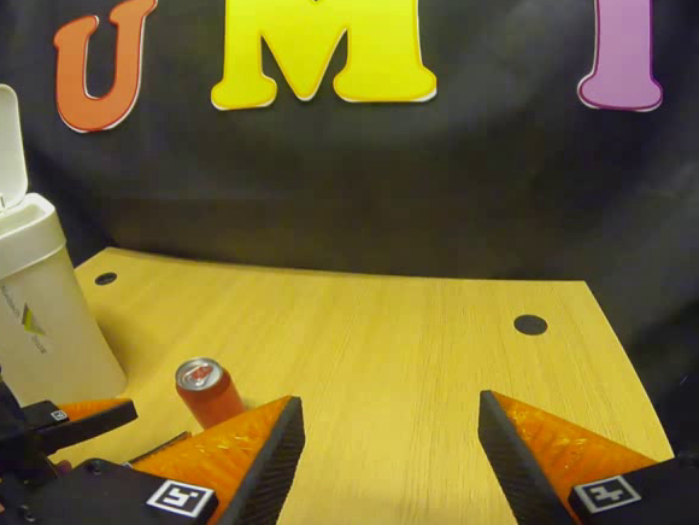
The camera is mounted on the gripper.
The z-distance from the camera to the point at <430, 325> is 569 millimetres.
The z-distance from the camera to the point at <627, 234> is 544 millimetres.
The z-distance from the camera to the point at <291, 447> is 130 millimetres.
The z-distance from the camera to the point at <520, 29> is 396 millimetres.
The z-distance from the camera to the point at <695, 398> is 684 millimetres.
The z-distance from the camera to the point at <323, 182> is 584 millimetres.
